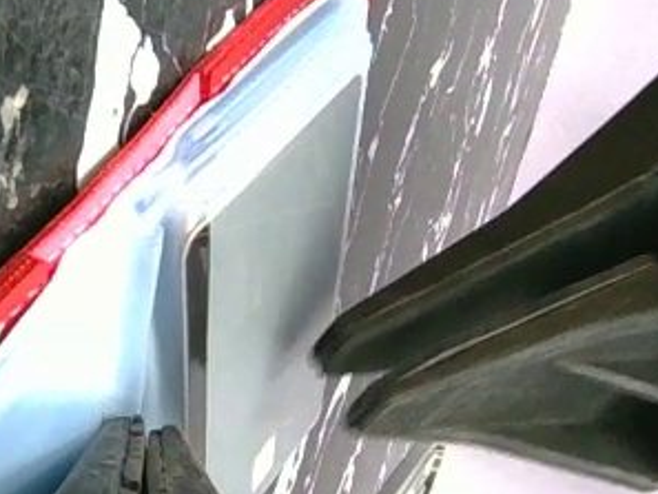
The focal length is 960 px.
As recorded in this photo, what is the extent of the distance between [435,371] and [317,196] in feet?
0.122

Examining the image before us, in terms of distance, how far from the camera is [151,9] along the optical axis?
12.2cm

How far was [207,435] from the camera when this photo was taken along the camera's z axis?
15.6cm

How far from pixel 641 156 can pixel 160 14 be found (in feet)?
0.326

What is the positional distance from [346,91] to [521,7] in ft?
0.899

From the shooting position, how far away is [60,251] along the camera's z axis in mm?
112

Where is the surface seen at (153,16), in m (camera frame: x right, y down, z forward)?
(-0.023, -0.029, 0.123)

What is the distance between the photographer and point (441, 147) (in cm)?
34.9

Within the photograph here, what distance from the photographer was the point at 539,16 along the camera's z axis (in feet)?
1.604

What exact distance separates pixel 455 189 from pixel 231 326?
26.5 centimetres

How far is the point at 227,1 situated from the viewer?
0.144 metres

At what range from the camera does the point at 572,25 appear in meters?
0.637

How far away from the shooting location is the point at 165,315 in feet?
0.443

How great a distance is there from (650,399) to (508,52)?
24.5 cm

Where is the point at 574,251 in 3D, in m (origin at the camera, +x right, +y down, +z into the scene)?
(0.044, 0.001, 0.189)

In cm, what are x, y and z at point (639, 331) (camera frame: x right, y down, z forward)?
(5.2, 1.5, 17.5)

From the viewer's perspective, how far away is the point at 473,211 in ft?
1.589
